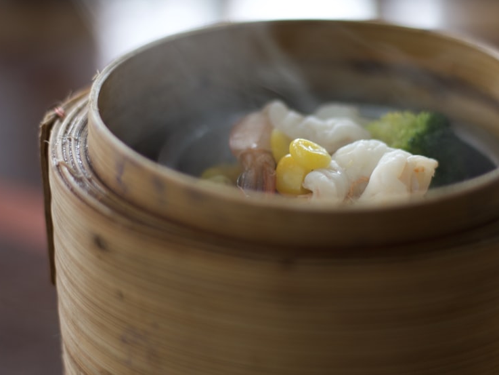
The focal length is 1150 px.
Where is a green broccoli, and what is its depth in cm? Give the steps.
Location: (422, 140)
Endpoints: (382, 115), (464, 173)
Span in the image = sqrt((464 - 382)^2 + (173 - 115)^2) = 100 px
Real span ≈ 3.1 cm
Depth = focal length * real span / span in the image = 1150 * 3.1 / 100 = 35.6 cm
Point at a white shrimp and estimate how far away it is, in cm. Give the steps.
Location: (371, 173)
Endpoints: (305, 179), (436, 167)
Span in the image = sqrt((436 - 305)^2 + (179 - 167)^2) = 132 px
Real span ≈ 3.6 cm
Depth = focal length * real span / span in the image = 1150 * 3.6 / 132 = 31.4 cm
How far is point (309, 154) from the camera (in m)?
0.32
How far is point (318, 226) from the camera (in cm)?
26.7
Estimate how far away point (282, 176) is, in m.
0.32
